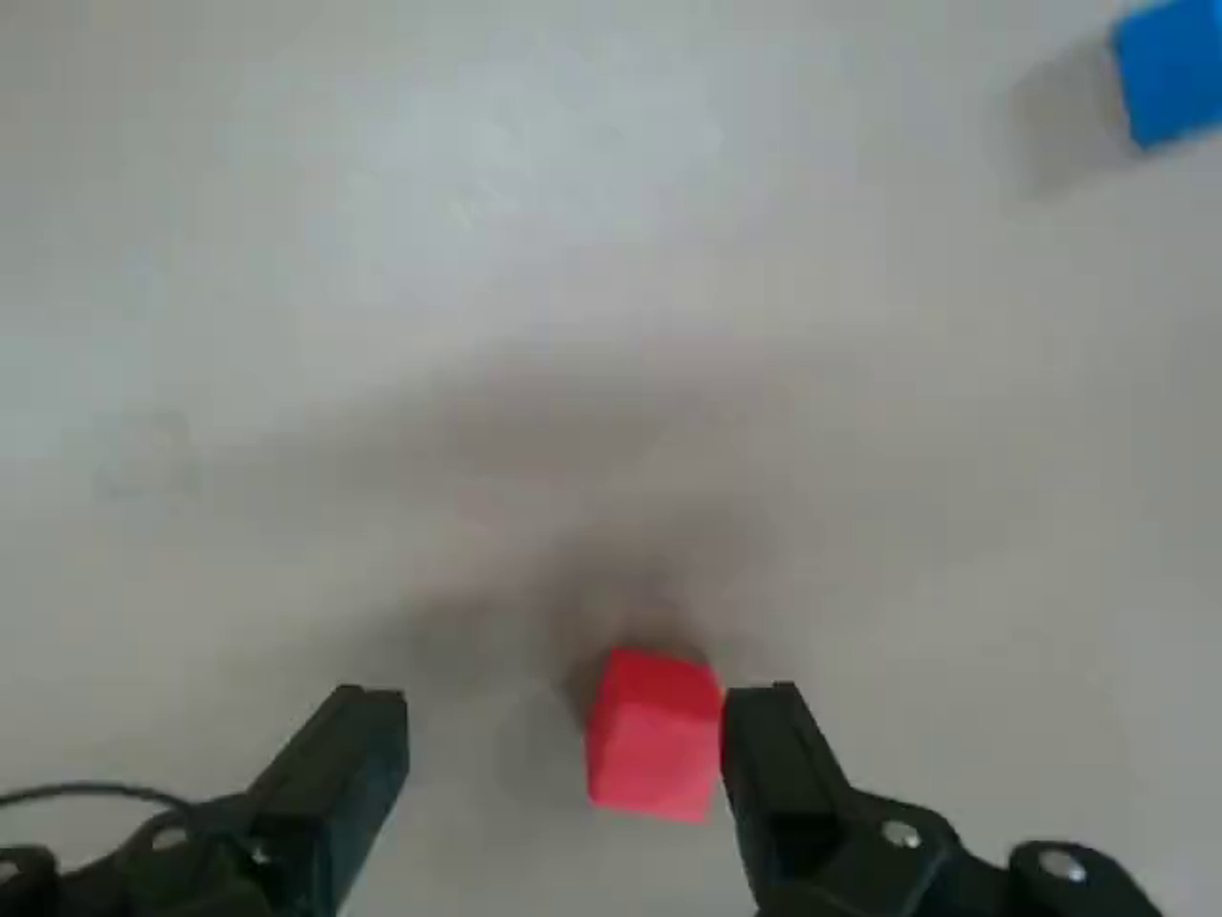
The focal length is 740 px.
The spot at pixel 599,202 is 0.000 meters above the table.
